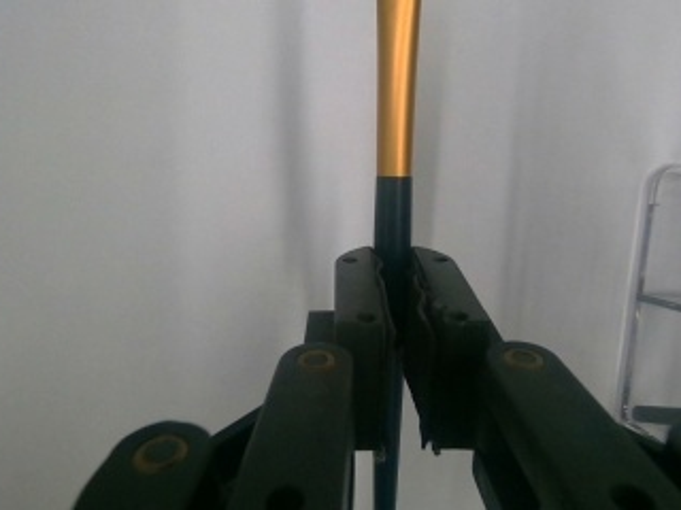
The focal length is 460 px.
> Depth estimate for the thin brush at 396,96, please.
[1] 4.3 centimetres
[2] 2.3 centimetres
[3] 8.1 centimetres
3
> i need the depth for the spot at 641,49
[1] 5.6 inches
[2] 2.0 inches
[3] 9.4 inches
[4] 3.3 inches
1
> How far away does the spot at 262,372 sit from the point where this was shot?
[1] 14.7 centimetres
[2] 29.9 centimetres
1
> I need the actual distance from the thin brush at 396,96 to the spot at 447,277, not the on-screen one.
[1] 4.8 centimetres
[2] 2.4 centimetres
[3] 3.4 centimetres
3
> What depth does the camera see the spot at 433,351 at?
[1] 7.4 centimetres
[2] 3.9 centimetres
1
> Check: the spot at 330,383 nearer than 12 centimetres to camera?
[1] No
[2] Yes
2
